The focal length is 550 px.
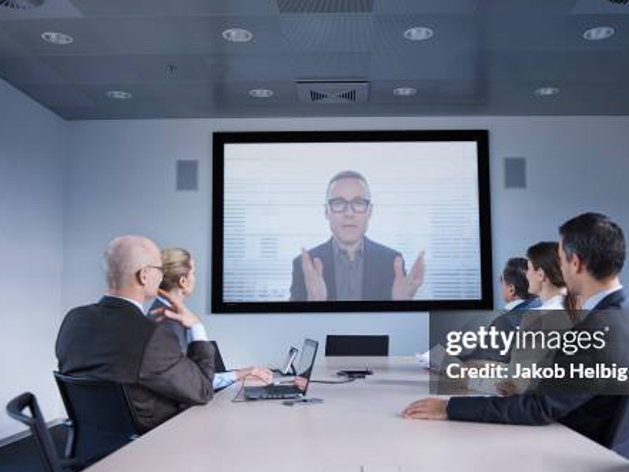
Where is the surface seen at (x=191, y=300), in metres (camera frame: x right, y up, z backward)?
(-1.28, -0.68, -5.81)

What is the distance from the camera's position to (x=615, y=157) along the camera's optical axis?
18.8 feet

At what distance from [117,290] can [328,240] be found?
3.64 m

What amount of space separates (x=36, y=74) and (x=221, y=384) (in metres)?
3.71

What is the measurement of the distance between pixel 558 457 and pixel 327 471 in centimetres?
56

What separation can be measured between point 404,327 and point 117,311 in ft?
13.0

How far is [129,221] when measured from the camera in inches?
235

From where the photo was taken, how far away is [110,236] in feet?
19.6

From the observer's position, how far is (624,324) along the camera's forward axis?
1.59m

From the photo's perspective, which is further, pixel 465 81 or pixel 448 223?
pixel 448 223

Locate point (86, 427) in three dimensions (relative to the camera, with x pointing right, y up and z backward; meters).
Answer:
(-0.87, -0.73, -2.13)

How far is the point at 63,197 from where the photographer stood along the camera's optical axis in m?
5.99

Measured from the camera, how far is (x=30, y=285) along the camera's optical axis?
5.38 m

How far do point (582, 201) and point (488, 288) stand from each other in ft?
4.58

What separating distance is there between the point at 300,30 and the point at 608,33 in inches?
89.5

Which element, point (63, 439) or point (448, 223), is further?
point (448, 223)

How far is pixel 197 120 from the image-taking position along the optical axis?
6.04 metres

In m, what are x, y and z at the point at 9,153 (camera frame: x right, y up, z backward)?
(-2.71, 0.73, -5.10)

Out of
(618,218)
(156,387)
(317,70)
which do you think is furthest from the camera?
(618,218)

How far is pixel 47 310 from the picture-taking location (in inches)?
223

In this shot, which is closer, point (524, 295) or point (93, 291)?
point (524, 295)

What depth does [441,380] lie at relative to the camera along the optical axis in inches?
102

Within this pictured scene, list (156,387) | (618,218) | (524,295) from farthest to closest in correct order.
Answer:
(618,218) > (524,295) > (156,387)
